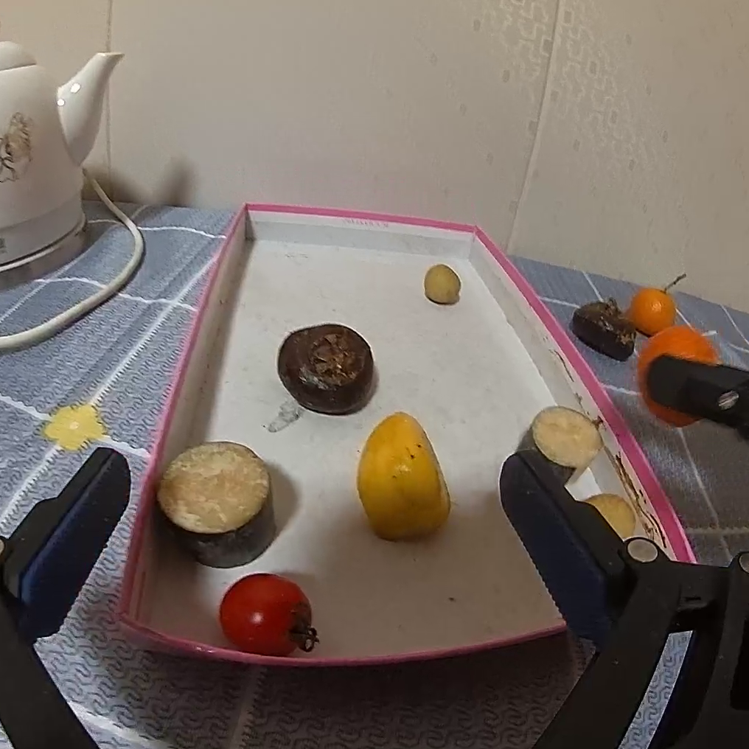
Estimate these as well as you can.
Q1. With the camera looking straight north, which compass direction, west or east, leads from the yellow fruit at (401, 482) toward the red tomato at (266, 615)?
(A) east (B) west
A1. B

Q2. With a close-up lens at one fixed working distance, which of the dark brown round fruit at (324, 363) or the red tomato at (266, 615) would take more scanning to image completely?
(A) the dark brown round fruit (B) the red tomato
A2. A

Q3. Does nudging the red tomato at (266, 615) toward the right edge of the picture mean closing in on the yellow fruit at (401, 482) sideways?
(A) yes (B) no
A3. A

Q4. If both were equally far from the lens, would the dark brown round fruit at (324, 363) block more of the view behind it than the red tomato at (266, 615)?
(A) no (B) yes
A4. B

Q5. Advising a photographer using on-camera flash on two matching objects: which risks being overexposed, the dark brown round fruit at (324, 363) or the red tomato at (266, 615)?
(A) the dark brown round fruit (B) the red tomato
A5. B

